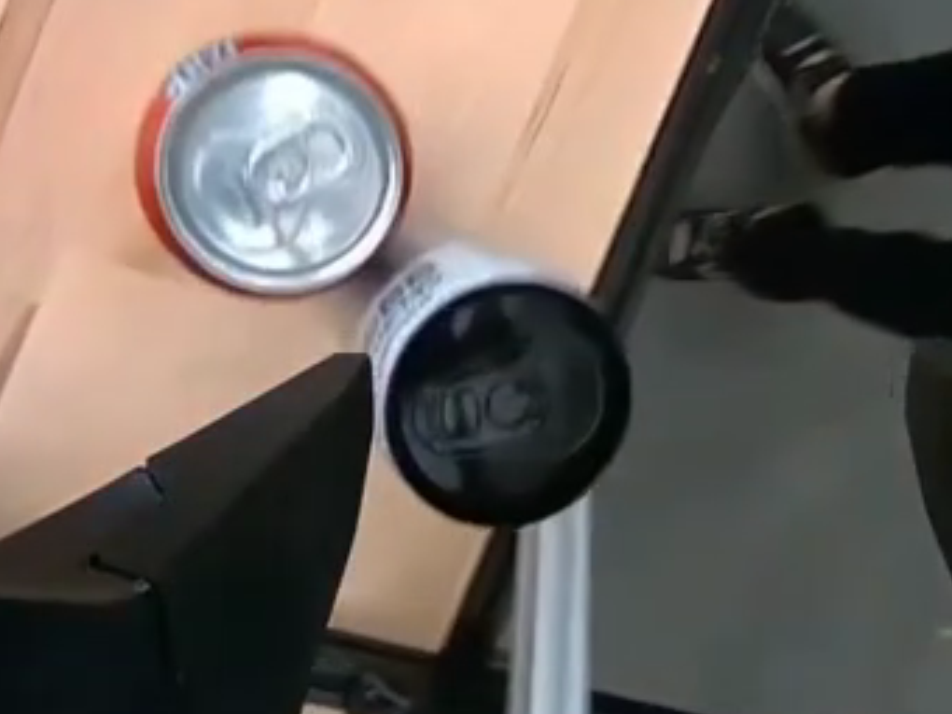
Operator: In a NumPy image array indexed as img[row, col] with row 0 at the top, is the row index of the black can @ (502, 399) smaller than that of the red can @ (275, 169)?
Robot: no
Operator: From the camera's viewpoint, on which side of the red can @ (275, 169) is the black can @ (502, 399) not located: right or left?
Robot: left
Operator: Turn this photo 90° to the right: does the black can @ (502, 399) end up below or above the red can @ (275, 169)?
Robot: below
